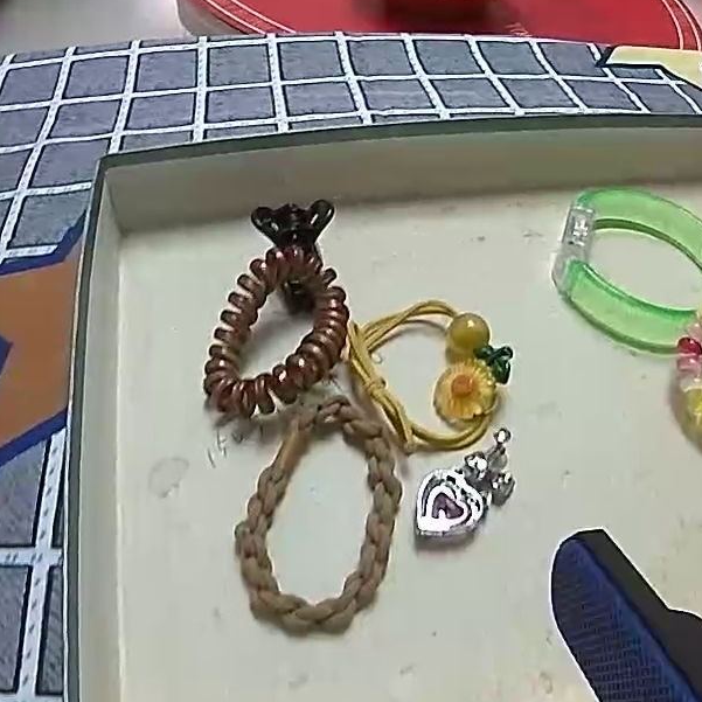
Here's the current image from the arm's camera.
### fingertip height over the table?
5.8 cm

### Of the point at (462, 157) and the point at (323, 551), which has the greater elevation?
The point at (462, 157)

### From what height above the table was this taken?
17.8 cm

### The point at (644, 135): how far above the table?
2.6 cm

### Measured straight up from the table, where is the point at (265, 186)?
1.5 cm

